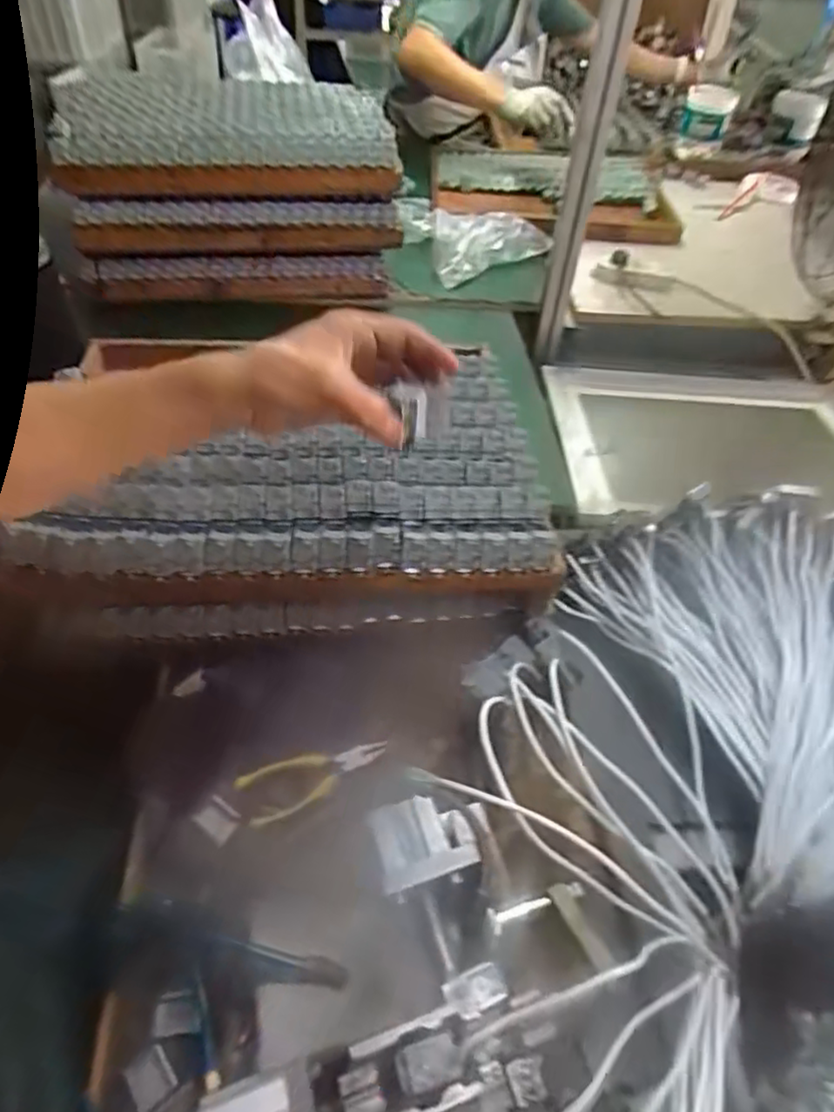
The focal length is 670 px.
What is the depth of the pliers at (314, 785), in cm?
58.1
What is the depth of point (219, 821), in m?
0.54
